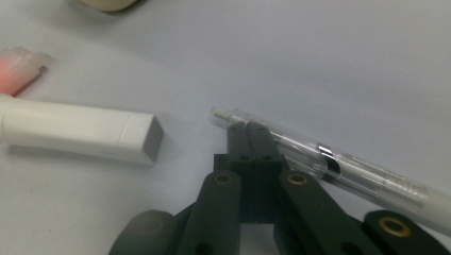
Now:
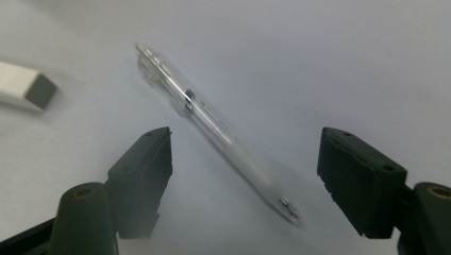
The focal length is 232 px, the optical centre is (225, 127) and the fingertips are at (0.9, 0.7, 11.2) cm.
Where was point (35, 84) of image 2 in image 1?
[150, 130]
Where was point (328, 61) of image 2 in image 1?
out of view
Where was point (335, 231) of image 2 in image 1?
out of view
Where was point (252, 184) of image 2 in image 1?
out of view
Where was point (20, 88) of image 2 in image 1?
[137, 138]
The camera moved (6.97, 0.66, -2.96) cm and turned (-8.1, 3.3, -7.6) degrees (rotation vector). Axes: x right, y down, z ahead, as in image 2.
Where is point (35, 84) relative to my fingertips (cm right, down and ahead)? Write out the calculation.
In image 1: (150, 130)
Lens distortion: small
With the camera's turn undone = (150, 130) rotated by (8.1, -3.3, 7.6) degrees = (136, 86)
Disparity in x = 136 - 35 = 101 px
Pixels from centre = 136 - 225 = -89 px
Depth = (focal length × move right - pixels from centre × move ahead) / disparity = (232 × 6.97 - (-89) × (-2.96)) / 101 = (1617.04 - 263.44) / 101 = 1353.6 / 101 = 13.4 cm
Right of the camera = (x - centre x) × depth / focal length = (35 - 225) × 13.4 / 232 = -11.0 cm
Down from the camera = (y - centre y) × depth / focal length = (84 - 127) × 13.4 / 232 = -2.5 cm
Offset = (right, down, depth) - fingertips = (-11.0, -2.5, 13.4) - (0.9, 0.7, 11.2) = (-11.9, -3.2, 2.2) cm
Would closing now pinch that exact spot? no
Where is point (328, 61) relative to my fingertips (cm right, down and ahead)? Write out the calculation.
In image 1: out of view, so can't triangulate
Estimated depth ≈ 16.4 cm
Right of the camera = (x - centre x) × depth / focal length = (328 - 225) × 16.4 / 232 = 7.3 cm
Down from the camera = (y - centre y) × depth / focal length = (61 - 127) × 16.4 / 232 = -4.7 cm
Offset = (right, down, depth) - fingertips = (7.3, -4.7, 16.4) - (0.9, 0.7, 11.2) = (6.4, -5.4, 5.2) cm
Would closing now pinch that exact spot? no
